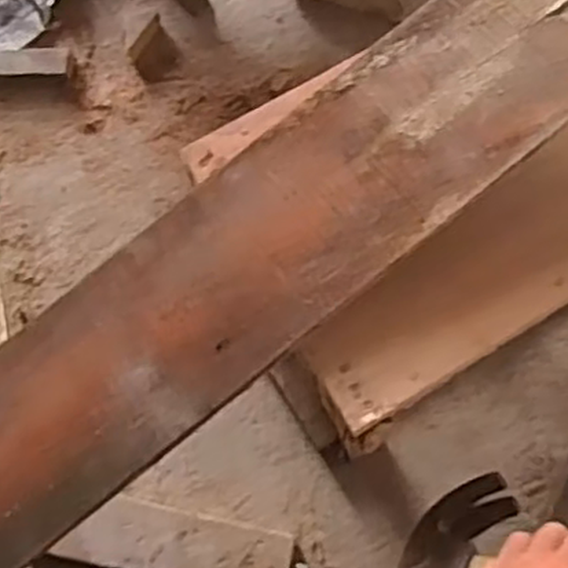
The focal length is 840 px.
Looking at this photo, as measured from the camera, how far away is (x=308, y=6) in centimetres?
86.0

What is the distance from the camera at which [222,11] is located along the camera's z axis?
33.88 inches

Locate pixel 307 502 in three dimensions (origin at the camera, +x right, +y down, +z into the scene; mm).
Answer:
(20, 177, 719)

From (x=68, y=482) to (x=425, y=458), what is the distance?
32.3cm

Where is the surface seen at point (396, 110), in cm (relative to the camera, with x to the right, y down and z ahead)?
(7.3, -11.3, 53.2)

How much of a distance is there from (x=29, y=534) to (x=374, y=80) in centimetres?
35.0

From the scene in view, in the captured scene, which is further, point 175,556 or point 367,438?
point 175,556

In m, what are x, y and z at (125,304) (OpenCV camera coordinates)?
(-0.099, 0.011, 0.537)

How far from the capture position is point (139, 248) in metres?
0.548

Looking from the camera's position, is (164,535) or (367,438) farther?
(164,535)

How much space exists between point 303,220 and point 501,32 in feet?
0.592

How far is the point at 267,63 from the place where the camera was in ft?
2.737

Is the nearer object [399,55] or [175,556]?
[399,55]

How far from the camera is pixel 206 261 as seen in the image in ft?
1.754

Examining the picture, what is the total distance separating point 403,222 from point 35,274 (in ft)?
1.350

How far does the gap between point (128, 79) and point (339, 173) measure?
396 millimetres

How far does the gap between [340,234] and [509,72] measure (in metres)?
0.153

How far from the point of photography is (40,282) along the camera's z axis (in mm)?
790

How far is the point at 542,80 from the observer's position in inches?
20.48

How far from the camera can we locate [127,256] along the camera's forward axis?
1.797 feet

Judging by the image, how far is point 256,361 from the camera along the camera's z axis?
520 millimetres
